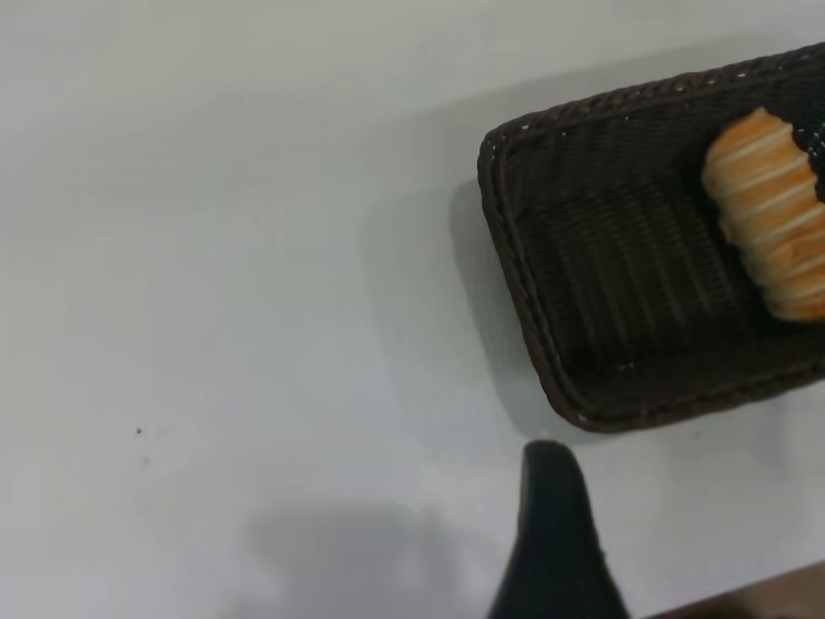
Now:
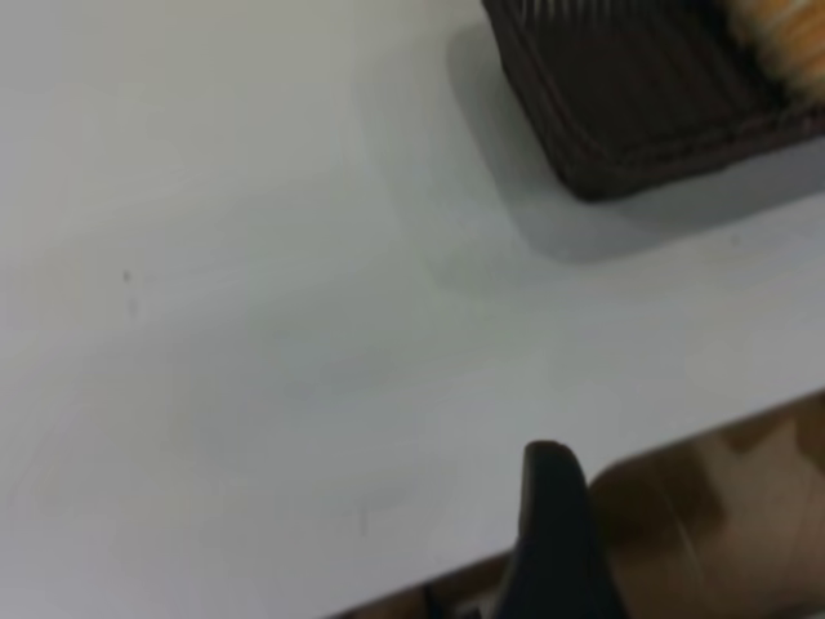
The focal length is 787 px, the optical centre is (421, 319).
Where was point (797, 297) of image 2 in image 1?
[744, 494]
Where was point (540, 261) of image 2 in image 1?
[520, 440]
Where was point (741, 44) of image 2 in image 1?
[728, 237]
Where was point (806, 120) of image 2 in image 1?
[771, 385]
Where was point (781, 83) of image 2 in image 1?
[759, 283]
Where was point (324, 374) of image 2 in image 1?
[316, 542]
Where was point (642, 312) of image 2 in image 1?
[607, 500]
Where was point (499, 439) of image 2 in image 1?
out of view
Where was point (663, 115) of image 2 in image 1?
[646, 307]
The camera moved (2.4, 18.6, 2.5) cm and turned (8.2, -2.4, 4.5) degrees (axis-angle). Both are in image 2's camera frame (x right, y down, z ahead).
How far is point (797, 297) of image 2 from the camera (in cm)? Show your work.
Same point in image 1: (744, 494)
Lens distortion: small
With the camera's turn undone = (744, 494) rotated by (-8.2, 2.4, -4.5) degrees = (816, 592)
Disparity in y = 592 − 297 = 295 px
Pixels from centre = 592 − 319 = 273 px
Depth = (focal length × move down − pixels from centre × move ahead) ÷ disparity = (787 × 18.6 − 273 × 2.5) ÷ 295 = (14638.2 − 682.5) ÷ 295 = 13955.7 ÷ 295 = 47.3 cm
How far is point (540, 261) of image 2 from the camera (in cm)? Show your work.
Same point in image 1: (520, 440)
Lens distortion: small
With the camera's turn undone = (520, 440) rotated by (-8.2, 2.4, -4.5) degrees = (572, 550)
Disparity in y = 550 − 261 = 289 px
Pixels from centre = 550 − 319 = 231 px
Depth = (focal length × move down − pixels from centre × move ahead) ÷ disparity = (787 × 18.6 − 231 × 2.5) ÷ 289 = (14638.2 − 577.5) ÷ 289 = 14060.7 ÷ 289 = 48.7 cm
